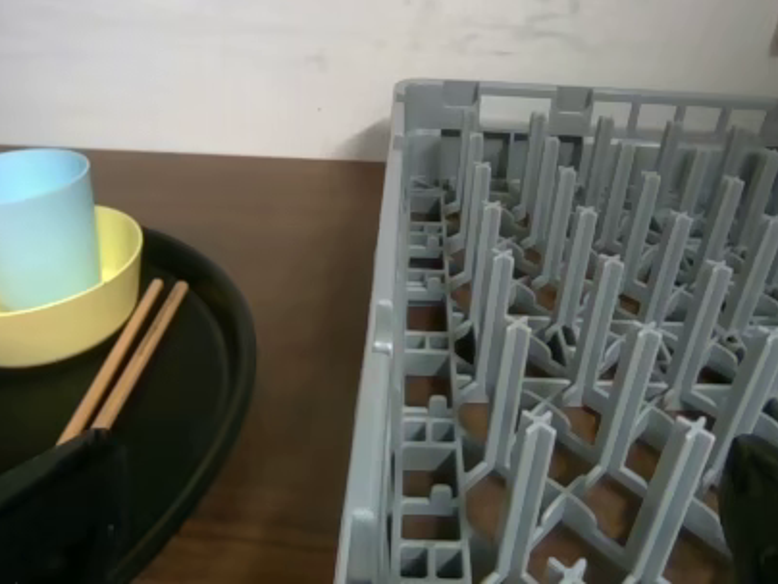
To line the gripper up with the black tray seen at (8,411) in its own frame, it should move 213 millimeters left and 144 millimeters down.
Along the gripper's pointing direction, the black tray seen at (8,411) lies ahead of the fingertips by 179 millimeters.
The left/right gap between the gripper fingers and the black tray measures 213 millimeters left.
